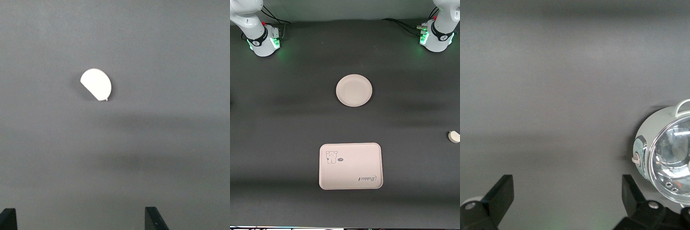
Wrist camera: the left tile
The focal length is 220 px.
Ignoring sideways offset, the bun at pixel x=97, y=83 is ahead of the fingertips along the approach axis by 10 inches.
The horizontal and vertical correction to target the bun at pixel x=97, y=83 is 1 inch to the right and 6 inches up.
